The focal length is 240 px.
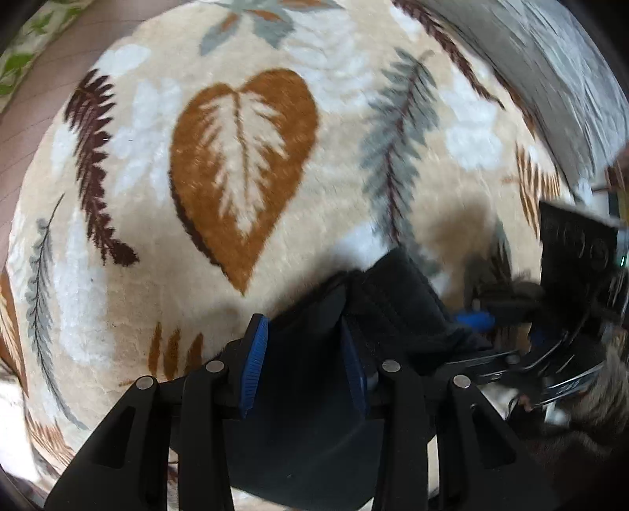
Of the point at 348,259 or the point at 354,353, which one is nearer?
the point at 354,353

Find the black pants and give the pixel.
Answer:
[397,299]

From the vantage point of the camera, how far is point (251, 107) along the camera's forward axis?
0.497 feet

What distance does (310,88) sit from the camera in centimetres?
15.5

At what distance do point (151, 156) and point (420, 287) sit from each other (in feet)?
0.668

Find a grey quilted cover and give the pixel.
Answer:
(550,79)

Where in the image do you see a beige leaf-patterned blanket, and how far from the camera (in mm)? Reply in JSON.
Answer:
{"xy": [236, 157], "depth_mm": 151}

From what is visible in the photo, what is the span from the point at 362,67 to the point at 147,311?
262mm

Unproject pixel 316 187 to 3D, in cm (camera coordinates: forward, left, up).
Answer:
(15.8, -0.9, 4.7)

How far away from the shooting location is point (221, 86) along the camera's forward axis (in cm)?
14.9

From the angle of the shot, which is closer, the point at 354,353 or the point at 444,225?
the point at 354,353

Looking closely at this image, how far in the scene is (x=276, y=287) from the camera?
6.20 inches

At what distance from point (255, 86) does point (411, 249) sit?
17.3 cm

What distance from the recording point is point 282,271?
6.21 inches

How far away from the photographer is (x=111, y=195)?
0.141 meters

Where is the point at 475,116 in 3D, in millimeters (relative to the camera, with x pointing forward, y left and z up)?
(170, -178, 146)

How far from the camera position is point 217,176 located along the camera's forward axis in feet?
0.494

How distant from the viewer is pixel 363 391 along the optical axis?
0.067 meters

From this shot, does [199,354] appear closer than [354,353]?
No

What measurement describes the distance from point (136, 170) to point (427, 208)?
0.226m
